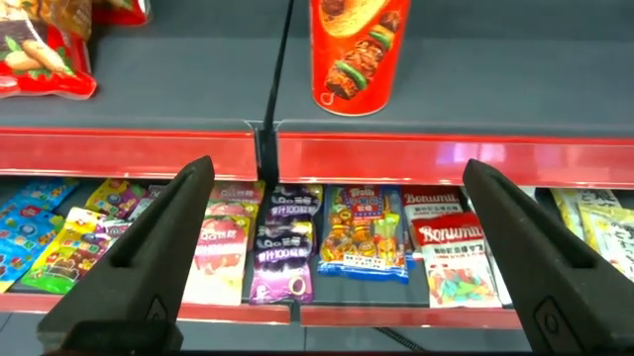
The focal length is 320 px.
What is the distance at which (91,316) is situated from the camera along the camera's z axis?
6.6 centimetres

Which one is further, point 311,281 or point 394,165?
point 311,281

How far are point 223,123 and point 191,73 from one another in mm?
78

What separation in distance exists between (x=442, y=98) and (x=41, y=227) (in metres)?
0.74

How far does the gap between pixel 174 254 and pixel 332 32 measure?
17.4 centimetres

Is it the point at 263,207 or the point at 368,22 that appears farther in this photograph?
the point at 263,207

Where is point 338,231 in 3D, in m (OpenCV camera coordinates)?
(0.044, 0.090, 0.611)

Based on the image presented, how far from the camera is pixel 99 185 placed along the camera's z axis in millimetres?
692

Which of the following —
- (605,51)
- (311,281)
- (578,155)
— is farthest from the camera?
(311,281)

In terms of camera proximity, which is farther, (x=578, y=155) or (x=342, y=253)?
(x=342, y=253)

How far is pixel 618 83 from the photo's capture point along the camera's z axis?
11.13 inches

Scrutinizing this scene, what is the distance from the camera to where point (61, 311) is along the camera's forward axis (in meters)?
0.07

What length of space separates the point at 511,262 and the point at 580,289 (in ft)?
0.08

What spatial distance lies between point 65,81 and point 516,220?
0.32m

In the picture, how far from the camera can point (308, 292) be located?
56.6 cm

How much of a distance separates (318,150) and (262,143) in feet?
0.15

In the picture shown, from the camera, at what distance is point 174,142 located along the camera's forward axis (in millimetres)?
254

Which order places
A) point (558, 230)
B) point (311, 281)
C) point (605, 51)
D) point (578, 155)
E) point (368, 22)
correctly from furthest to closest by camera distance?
point (311, 281) → point (605, 51) → point (578, 155) → point (368, 22) → point (558, 230)

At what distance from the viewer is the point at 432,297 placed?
568 mm

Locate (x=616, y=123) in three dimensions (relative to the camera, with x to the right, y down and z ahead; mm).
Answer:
(232, -47, 248)

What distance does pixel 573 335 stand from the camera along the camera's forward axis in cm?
7.2

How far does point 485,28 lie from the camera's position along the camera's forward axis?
34.7 cm

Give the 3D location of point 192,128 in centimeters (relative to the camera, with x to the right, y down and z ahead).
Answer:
(-9.5, -4.3, 25.3)
